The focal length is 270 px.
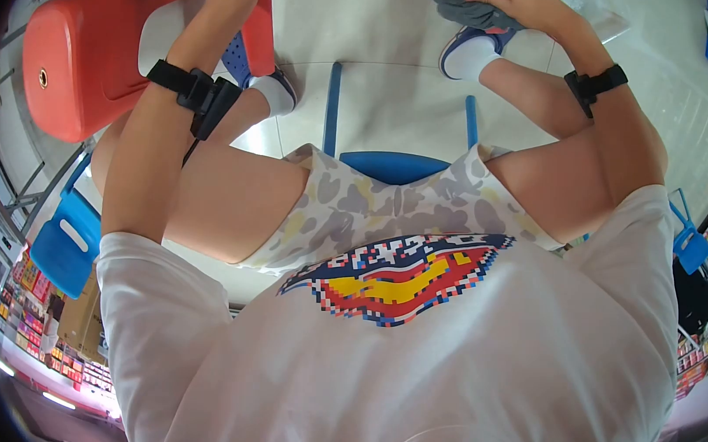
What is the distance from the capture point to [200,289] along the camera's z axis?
229 millimetres

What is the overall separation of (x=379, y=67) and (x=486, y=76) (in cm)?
28.3

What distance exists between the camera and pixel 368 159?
453mm

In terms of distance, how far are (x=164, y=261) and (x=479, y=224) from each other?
389 mm

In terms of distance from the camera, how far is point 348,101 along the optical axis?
0.677 metres

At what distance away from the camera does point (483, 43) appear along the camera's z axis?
0.464m

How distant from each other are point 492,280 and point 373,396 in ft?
0.427

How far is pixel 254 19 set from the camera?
0.248 meters

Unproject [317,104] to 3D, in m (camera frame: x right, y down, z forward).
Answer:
(-0.104, -0.320, 0.691)

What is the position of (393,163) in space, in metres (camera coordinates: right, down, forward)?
(0.067, -0.099, 0.450)

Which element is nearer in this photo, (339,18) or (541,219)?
(541,219)

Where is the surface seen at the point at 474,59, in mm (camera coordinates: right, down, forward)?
(293, -397, 522)

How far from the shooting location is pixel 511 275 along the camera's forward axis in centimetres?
19.4

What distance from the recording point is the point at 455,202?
36.5 centimetres

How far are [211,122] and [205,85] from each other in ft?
0.180

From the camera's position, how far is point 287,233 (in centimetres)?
34.7

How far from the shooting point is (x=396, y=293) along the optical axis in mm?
229

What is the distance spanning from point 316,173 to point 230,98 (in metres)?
0.170

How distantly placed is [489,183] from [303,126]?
0.582 m
